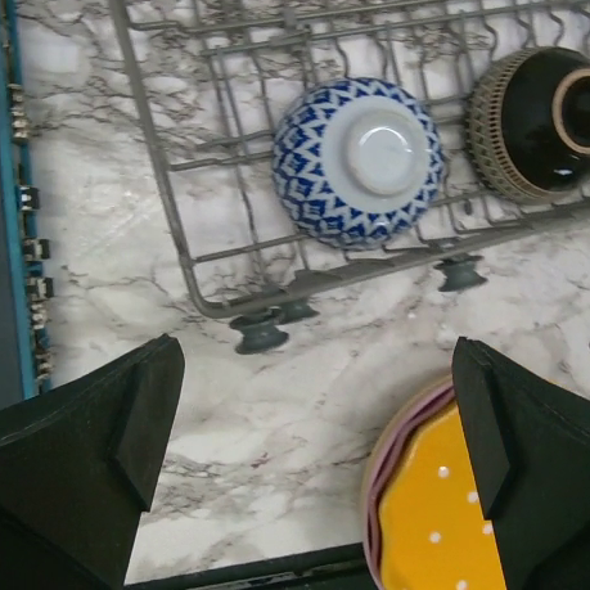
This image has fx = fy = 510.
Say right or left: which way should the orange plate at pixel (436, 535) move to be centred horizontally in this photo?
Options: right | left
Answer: left
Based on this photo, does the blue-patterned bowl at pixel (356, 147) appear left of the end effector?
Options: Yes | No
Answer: No
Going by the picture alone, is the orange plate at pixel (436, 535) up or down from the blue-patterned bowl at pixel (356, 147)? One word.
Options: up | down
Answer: down
